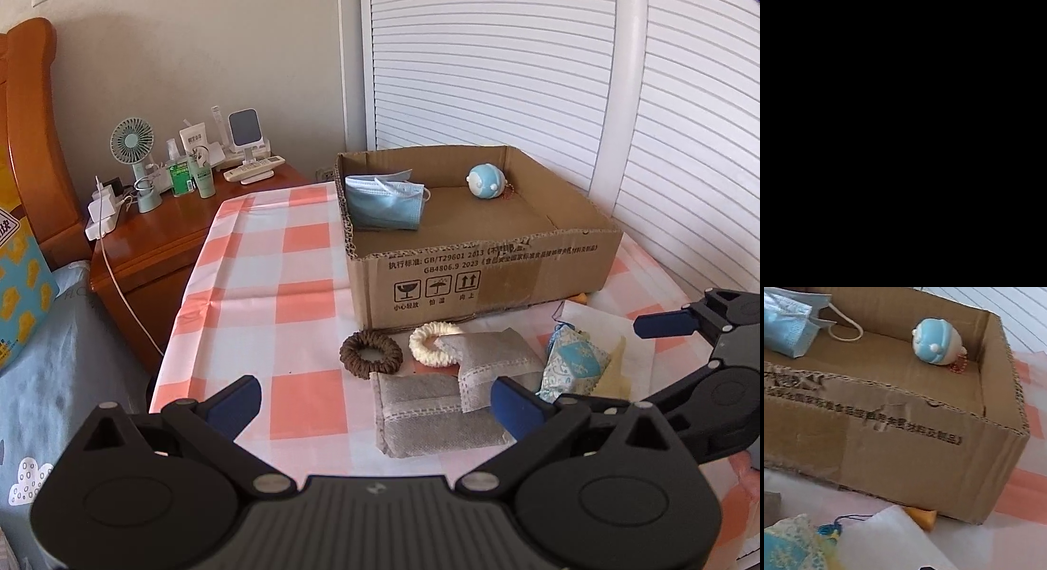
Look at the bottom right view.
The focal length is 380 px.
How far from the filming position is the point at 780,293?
0.332 metres

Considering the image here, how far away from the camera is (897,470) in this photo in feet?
0.745

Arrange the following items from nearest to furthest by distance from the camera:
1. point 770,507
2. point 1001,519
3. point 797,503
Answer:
point 770,507
point 797,503
point 1001,519

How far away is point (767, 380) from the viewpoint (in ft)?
0.669

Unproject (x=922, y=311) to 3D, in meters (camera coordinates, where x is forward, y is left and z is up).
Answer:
(0.418, -0.024, 0.129)

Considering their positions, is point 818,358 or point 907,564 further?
point 818,358

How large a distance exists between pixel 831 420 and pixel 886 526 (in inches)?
2.69

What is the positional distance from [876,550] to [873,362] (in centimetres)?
20.6

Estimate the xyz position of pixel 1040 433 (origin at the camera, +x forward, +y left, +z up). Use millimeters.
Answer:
(363, -133, -1)

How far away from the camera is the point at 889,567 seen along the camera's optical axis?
0.202 metres

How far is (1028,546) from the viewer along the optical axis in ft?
0.798

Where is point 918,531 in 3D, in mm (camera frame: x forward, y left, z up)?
(219, -9, -58)

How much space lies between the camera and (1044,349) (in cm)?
57.0

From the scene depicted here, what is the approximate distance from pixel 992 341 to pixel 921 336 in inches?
2.91

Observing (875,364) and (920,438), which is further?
(875,364)

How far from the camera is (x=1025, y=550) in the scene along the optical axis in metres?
0.239

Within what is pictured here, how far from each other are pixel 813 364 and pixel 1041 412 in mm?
240

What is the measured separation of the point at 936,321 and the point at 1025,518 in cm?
20.8

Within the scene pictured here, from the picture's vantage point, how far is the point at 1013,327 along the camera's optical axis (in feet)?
2.132

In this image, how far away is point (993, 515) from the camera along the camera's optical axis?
259mm

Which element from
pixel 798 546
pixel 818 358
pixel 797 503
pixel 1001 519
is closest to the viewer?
pixel 798 546

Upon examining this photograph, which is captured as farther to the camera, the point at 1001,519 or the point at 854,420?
the point at 1001,519

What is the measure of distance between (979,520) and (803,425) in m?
0.124
